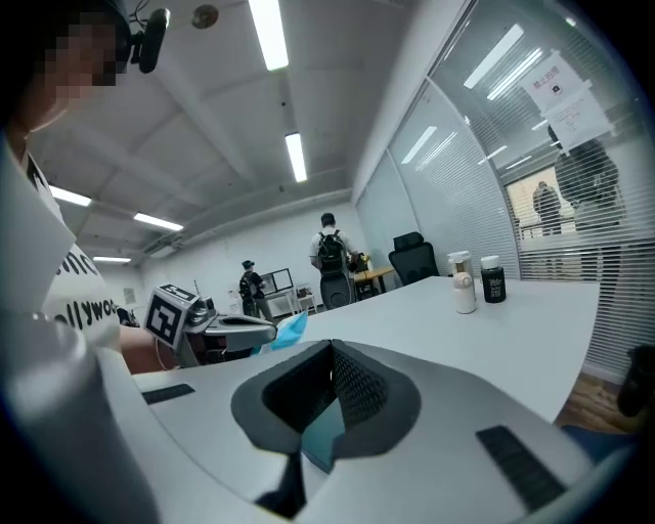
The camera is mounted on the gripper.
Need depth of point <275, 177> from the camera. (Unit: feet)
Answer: Somewhere near 11.6 ft.
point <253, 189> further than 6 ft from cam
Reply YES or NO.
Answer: YES
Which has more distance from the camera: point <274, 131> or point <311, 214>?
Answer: The farther one is point <311, 214>.
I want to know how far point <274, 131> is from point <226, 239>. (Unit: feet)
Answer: 9.8 ft
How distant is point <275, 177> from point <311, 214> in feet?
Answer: 4.4 ft or so.
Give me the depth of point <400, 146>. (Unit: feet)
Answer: It's 5.0 ft away.
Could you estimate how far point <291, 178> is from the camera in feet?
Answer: Its depth is about 12.3 ft.
